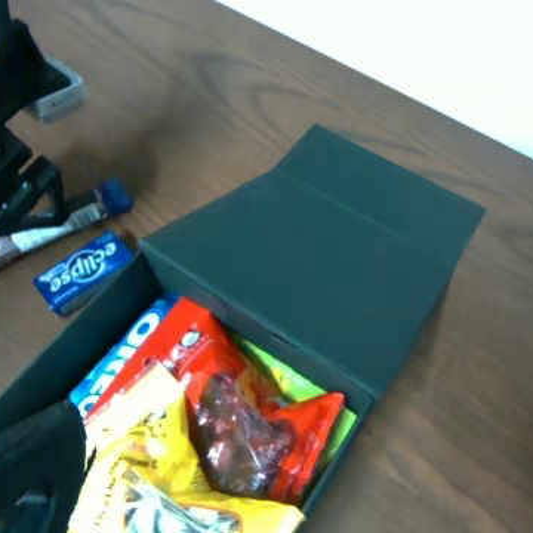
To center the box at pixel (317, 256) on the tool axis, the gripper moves 0.003m to the right and 0.089m down.
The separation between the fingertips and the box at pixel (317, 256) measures 0.306m.
